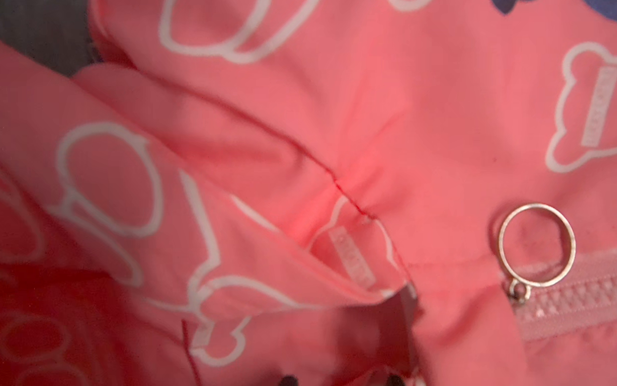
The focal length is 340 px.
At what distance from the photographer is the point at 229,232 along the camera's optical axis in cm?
7.0

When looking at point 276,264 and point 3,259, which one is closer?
point 276,264

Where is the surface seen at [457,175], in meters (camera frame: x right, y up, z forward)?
(0.038, 0.004, 0.083)

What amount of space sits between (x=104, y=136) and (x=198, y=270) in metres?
0.032

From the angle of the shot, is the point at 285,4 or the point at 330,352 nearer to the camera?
the point at 285,4

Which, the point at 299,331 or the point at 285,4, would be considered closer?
the point at 285,4

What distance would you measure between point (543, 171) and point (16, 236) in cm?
13.7

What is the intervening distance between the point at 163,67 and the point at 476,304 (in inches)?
3.55

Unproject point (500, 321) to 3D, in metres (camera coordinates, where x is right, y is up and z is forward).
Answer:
(0.049, -0.031, 0.082)

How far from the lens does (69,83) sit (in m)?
0.079

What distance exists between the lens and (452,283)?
85 mm

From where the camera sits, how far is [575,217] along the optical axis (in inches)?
3.24

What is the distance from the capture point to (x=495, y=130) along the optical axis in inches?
3.12

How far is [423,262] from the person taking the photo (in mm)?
86

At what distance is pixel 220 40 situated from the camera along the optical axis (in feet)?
0.239

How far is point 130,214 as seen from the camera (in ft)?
0.234

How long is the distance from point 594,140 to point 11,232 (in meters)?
0.151

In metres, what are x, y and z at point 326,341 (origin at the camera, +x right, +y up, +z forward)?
(0.005, -0.040, 0.096)

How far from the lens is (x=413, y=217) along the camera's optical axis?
0.084 m
